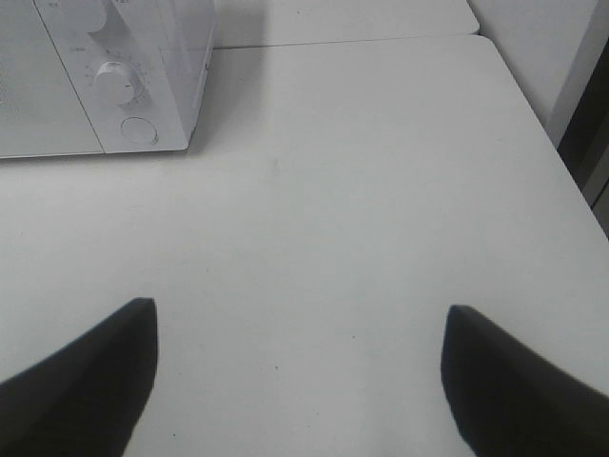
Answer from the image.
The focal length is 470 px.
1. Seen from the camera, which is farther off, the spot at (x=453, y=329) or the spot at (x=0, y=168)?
spot at (x=0, y=168)
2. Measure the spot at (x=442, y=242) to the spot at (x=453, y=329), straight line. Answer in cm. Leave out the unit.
33.1
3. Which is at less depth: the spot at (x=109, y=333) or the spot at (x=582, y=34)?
spot at (x=109, y=333)
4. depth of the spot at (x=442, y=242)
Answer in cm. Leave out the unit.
43.4
